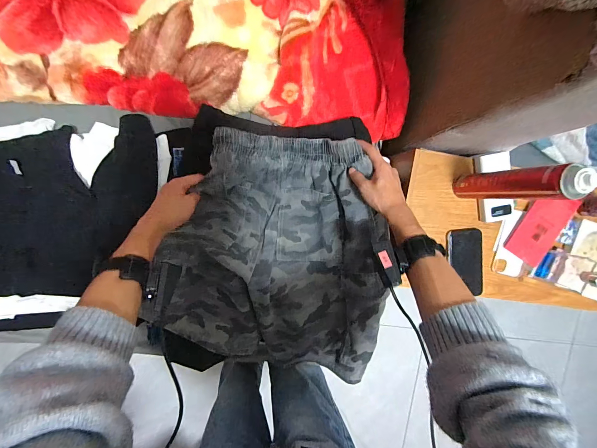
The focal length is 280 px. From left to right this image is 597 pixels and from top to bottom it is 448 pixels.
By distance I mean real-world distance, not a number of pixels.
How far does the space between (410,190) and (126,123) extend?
65.5cm

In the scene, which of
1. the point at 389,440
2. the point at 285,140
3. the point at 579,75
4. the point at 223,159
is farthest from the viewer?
the point at 389,440

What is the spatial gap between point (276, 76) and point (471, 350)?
0.612 meters

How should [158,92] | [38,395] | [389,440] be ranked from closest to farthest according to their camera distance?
[38,395], [158,92], [389,440]

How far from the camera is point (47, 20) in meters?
0.595

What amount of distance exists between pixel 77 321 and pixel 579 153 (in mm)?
1278

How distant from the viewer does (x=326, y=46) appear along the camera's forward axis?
671mm

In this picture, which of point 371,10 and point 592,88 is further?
point 371,10

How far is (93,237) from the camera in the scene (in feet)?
1.958

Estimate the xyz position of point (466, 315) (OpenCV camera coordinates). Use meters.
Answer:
(0.200, 0.109, 0.337)

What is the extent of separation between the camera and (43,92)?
61.9 centimetres

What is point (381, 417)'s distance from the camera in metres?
1.439

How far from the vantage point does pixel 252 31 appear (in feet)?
2.077

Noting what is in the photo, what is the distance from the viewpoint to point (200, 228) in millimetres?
573

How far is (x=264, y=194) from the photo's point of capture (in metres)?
0.613

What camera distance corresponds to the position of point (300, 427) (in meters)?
0.587

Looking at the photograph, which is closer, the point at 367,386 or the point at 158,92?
the point at 158,92

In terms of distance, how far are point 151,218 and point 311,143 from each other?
330mm

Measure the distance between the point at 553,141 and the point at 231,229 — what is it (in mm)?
970

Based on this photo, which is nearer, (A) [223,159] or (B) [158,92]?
(A) [223,159]

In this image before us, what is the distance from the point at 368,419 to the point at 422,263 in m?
1.428

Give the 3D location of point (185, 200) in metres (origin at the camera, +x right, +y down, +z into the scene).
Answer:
(-0.184, -0.039, 0.461)

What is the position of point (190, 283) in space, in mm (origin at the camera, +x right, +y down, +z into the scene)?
(-230, 128, 606)
